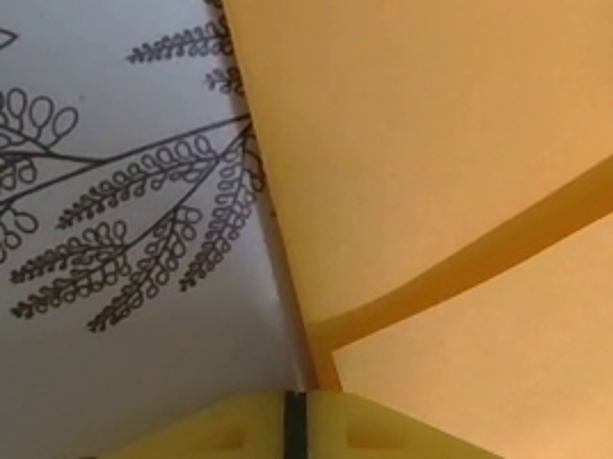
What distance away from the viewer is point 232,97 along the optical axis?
0.085m

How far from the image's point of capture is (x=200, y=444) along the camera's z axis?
82 mm

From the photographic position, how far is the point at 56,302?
8.4 cm

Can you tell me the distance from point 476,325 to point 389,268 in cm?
1.4

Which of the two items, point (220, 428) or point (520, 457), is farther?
point (520, 457)

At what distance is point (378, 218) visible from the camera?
0.094m

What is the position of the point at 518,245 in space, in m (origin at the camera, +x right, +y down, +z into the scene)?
(0.024, 0.002, 0.103)

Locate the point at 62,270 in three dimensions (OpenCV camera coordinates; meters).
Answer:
(-0.023, 0.004, 0.083)

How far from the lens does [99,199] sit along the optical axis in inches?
3.25

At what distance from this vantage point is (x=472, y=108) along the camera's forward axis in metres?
0.095

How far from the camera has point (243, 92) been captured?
0.280ft

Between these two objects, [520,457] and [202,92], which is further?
[520,457]

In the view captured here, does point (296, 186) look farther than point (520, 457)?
No

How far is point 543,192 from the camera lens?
0.337ft

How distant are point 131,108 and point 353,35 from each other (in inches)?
0.91

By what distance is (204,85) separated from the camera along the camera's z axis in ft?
0.274

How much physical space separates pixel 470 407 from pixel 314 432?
3.1cm

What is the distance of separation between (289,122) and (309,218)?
0.010 meters

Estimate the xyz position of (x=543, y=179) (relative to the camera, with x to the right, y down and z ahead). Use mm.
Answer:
(27, -6, 102)

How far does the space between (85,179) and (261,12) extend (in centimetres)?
2.3
